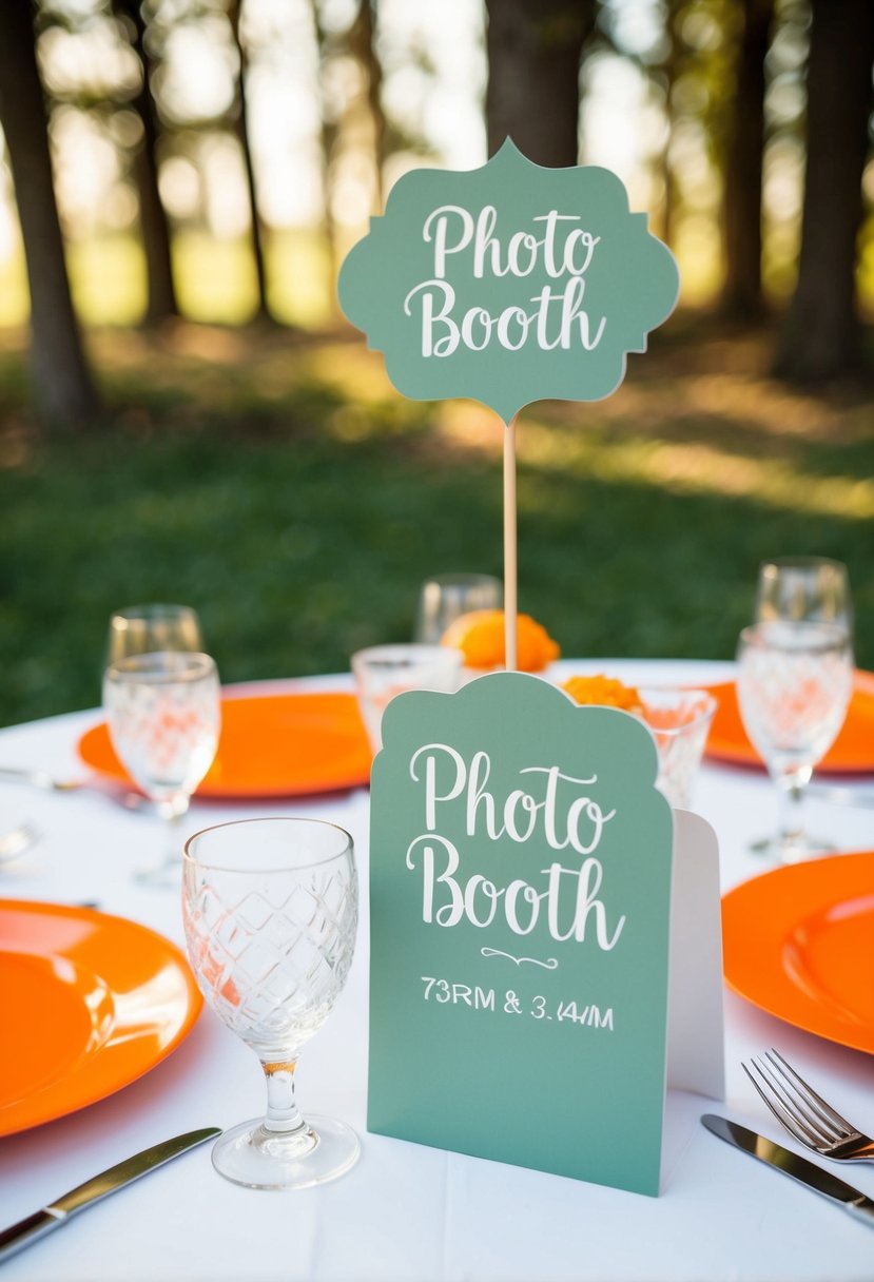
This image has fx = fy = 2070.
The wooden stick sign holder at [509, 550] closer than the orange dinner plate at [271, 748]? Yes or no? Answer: yes
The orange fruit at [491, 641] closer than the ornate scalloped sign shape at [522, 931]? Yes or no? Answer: no
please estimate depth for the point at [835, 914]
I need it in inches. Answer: 46in
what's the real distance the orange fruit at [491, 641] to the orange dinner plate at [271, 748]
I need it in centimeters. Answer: 24cm
